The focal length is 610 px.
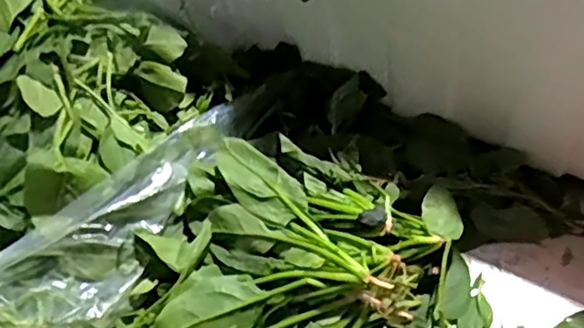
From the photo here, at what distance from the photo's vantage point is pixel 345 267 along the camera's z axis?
452mm

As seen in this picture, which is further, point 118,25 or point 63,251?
point 118,25

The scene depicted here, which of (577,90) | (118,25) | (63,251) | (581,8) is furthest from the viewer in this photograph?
(118,25)

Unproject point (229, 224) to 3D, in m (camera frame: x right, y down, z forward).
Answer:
(-0.049, 0.050, 0.511)

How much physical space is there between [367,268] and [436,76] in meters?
0.190

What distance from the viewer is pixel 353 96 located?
583 mm

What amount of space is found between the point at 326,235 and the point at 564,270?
0.210 meters

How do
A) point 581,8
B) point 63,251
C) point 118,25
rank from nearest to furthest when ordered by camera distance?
point 581,8 → point 63,251 → point 118,25

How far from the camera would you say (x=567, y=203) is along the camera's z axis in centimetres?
52.0

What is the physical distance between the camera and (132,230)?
53.8 centimetres

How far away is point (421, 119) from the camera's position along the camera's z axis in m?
0.583

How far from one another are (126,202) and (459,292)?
0.944ft

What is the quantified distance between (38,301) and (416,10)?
0.380m

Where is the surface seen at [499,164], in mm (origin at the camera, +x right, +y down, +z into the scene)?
(193, 0, 546)

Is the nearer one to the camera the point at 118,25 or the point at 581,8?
the point at 581,8

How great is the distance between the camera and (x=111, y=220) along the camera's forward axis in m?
0.533

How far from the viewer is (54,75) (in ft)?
1.782

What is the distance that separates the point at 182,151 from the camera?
567 millimetres

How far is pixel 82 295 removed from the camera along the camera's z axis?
1.709 ft

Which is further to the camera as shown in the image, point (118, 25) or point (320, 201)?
point (118, 25)

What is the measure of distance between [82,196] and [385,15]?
289 mm

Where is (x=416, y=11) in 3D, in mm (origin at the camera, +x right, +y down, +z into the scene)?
(103, -125, 493)

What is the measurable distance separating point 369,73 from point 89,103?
248mm
